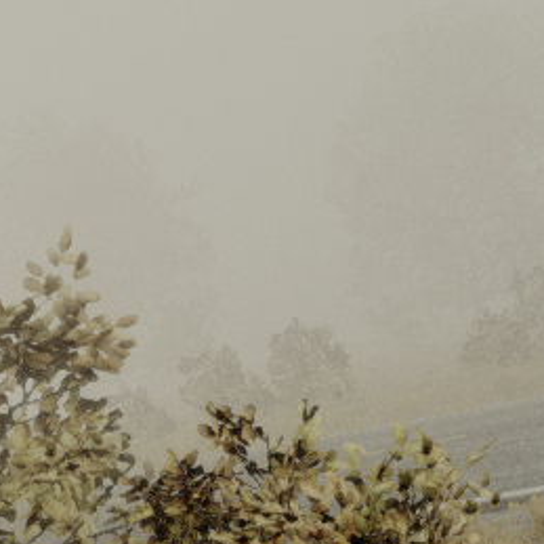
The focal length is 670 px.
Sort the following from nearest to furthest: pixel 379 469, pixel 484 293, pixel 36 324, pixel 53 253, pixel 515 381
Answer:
pixel 379 469 → pixel 36 324 → pixel 53 253 → pixel 515 381 → pixel 484 293

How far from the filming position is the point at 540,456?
10.4m

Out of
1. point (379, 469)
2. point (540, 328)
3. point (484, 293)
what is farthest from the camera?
point (484, 293)

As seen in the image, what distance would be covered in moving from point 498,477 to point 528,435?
243 centimetres

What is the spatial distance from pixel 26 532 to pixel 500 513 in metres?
6.71

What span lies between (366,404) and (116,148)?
24182mm

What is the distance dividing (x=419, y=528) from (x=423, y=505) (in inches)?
4.8

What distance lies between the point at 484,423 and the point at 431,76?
31.0 m

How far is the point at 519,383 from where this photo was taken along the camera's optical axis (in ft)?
63.3

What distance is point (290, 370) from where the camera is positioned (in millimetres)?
22279

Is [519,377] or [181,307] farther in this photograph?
[181,307]

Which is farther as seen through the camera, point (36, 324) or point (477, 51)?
point (477, 51)

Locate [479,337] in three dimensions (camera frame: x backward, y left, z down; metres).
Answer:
(-24.38, -6.92, 2.40)

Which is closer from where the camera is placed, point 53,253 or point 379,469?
point 379,469

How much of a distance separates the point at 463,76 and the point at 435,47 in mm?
2260
